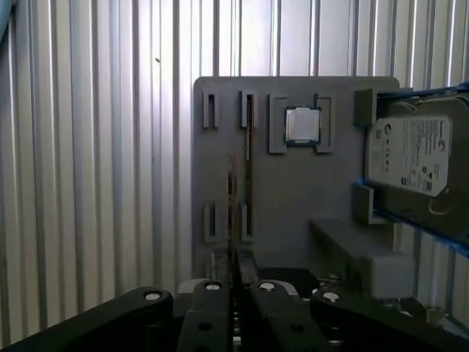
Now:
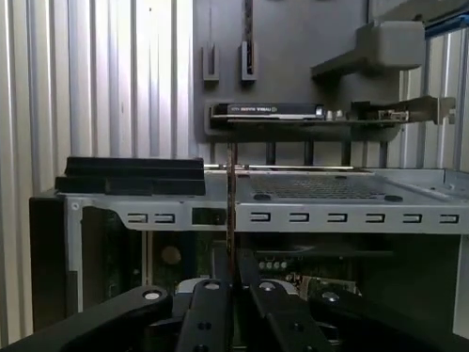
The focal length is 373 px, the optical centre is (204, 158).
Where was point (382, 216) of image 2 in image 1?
out of view
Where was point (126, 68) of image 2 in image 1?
[130, 220]
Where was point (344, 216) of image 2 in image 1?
out of view
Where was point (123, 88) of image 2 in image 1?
[127, 238]
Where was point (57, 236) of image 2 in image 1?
out of view
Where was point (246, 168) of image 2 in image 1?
hidden
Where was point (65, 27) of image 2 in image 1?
[70, 183]
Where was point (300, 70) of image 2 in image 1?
[298, 222]
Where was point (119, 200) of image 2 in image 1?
out of view
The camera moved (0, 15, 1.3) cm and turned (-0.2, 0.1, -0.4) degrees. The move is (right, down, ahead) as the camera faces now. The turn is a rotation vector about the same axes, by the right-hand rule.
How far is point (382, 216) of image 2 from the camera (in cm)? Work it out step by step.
In image 1: out of view, so can't triangulate
Depth by eye ≈ 21.1 cm
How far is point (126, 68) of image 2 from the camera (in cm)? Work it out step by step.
In image 1: (130, 220)
Lens distortion: small
Corrected for the turn = (130, 220) rotated by (0.2, -0.1, 0.4) degrees = (129, 218)
Parallax in y = 218 − 68 = 150 px
Pixels from centre = 218 − 158 = 60 px
Depth = (focal length × move down − pixels from centre × move ahead) ÷ parallax = (373 × 15 − 60 × 1.3) ÷ 150 = (5595 − 78) ÷ 150 = 5517 ÷ 150 = 36.8 cm
